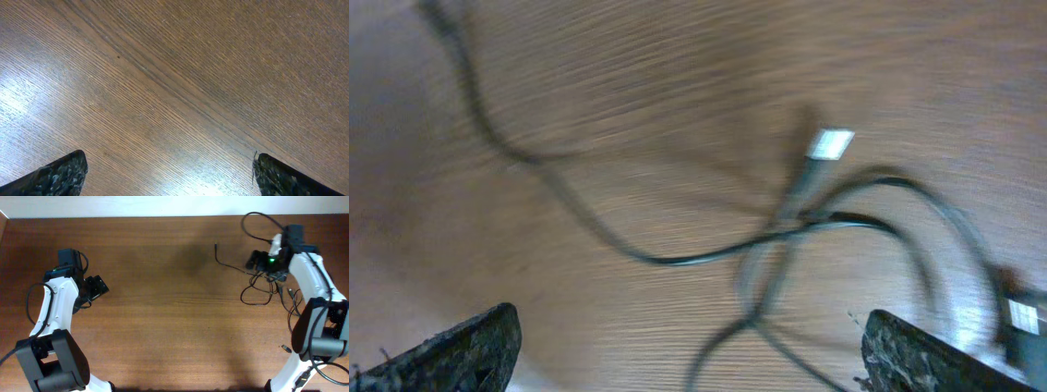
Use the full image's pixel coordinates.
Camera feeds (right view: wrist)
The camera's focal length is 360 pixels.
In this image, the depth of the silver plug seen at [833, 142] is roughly 0.150 metres.
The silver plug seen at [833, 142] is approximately 0.013 metres in width.
